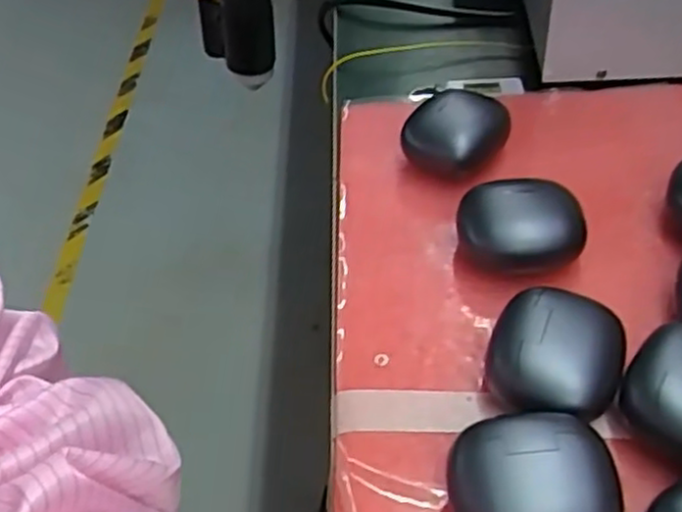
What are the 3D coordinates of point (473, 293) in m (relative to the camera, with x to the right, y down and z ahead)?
(0.062, 0.018, 0.341)

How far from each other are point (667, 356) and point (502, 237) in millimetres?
89

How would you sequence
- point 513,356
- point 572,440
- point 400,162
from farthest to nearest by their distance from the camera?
point 400,162 → point 513,356 → point 572,440

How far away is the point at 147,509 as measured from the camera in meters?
0.260

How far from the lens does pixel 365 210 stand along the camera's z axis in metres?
0.387

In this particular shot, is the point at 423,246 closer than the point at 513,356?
No

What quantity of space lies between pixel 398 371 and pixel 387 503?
0.198 ft

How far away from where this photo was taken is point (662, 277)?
1.108 ft

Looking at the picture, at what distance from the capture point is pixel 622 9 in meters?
0.411

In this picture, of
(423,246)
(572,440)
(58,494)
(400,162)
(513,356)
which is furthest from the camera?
(400,162)

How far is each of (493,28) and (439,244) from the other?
8.93 inches

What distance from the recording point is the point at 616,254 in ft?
1.160

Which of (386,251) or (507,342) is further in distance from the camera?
(386,251)

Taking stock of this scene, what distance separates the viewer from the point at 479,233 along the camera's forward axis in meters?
0.335

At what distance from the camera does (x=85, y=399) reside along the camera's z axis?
10.12 inches

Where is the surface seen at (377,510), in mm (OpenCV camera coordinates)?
(14, 94, 270)

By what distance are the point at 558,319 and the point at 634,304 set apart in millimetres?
67

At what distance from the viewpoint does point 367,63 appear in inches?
19.46

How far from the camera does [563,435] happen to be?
0.249 meters

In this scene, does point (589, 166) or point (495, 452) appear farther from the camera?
point (589, 166)

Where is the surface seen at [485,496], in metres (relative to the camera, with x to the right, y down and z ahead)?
(0.049, 0.082, 0.248)

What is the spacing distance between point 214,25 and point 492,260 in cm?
28.8

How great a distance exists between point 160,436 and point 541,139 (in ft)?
0.862
